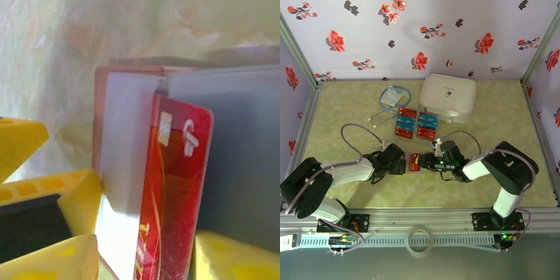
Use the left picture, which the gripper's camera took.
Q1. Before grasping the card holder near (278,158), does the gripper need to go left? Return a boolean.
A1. False

